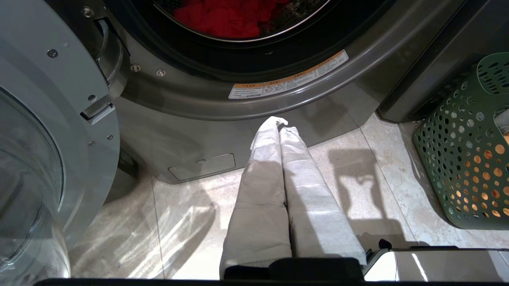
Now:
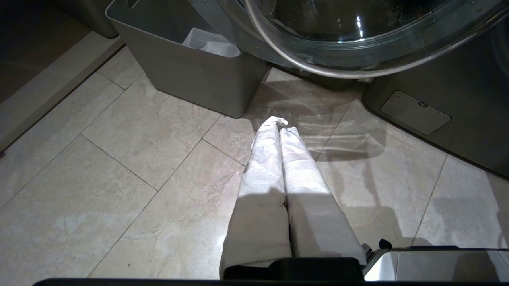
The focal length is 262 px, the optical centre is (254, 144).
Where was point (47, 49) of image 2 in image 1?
out of view
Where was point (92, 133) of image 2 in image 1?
out of view
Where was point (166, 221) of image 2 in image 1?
out of view
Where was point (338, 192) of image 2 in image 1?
hidden
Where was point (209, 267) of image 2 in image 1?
out of view
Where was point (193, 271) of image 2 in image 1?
out of view
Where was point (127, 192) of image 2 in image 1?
out of view
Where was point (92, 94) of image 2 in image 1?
out of view
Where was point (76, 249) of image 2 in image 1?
out of view
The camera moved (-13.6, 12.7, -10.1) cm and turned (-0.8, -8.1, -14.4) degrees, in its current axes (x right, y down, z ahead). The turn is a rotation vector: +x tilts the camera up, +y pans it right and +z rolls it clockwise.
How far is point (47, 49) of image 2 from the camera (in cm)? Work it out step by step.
Same point in image 1: out of view, so can't triangulate
Depth by eye ≈ 92.8 cm
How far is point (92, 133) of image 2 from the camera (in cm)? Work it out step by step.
Same point in image 1: out of view, so can't triangulate
Depth by eye ≈ 83.7 cm
